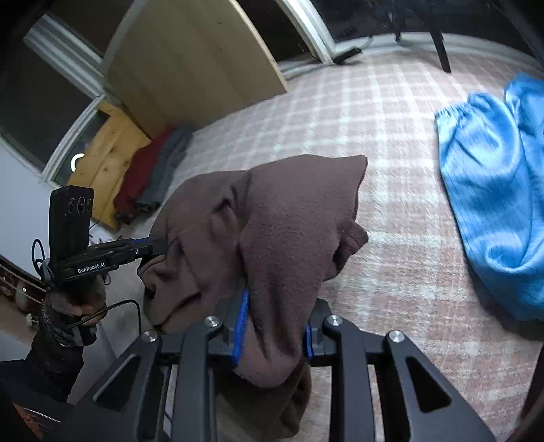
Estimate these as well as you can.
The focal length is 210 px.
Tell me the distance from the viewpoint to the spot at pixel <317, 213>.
The image puts the spot at pixel <317, 213> at a depth of 10.3cm.
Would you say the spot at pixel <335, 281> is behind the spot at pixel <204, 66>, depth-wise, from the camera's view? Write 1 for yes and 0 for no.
0
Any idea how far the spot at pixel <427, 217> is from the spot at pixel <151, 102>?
A straight line from the spot at pixel <427, 217> to the spot at pixel <151, 102> would be 70.9cm long.
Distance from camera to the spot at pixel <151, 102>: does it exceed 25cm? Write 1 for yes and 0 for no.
1
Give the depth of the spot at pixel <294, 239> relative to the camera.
The image puts the spot at pixel <294, 239> at a depth of 10.1cm.
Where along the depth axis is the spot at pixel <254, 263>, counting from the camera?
The spot at pixel <254, 263> sits 10.9cm from the camera.
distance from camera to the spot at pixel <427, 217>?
From the lens, the spot at pixel <427, 217> is about 16.3cm away.
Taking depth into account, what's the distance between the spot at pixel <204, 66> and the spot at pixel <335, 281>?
The estimated distance from the spot at pixel <335, 281> to the spot at pixel <204, 66> is 48.6cm.
